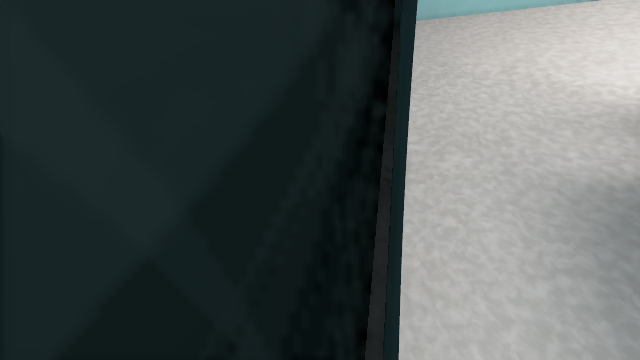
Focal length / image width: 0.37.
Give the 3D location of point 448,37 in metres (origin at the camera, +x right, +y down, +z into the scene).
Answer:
(1.130, -1.254, 2.243)

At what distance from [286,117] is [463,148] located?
1.519 meters

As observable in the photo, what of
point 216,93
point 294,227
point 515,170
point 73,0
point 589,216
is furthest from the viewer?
point 515,170

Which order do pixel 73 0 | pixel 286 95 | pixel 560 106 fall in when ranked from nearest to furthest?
1. pixel 73 0
2. pixel 286 95
3. pixel 560 106

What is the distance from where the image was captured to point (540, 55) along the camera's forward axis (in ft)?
6.020

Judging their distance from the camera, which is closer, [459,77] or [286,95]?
[286,95]

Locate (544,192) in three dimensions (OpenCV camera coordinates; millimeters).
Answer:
(1028, 57, 1168)

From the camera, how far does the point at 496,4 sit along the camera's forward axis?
7.690 feet

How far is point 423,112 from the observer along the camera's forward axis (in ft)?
5.479

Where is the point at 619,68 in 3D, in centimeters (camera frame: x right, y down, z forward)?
(188.0, -70.0, 160.1)

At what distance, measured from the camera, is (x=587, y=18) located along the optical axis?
2034 millimetres

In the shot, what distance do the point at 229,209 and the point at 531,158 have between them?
163.8cm

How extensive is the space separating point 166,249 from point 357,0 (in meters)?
0.408

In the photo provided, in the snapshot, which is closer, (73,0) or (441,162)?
(73,0)

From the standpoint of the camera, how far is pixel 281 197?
14.3 centimetres

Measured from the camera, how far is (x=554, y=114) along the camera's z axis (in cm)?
145.6

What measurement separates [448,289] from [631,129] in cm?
132.3

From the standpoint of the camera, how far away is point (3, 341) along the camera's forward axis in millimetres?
41

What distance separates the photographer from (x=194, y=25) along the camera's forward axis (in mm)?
76

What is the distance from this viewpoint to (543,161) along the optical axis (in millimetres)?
1273

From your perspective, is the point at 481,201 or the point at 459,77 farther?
the point at 459,77

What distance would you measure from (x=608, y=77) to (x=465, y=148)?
107.9 centimetres

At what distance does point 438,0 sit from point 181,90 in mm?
3099
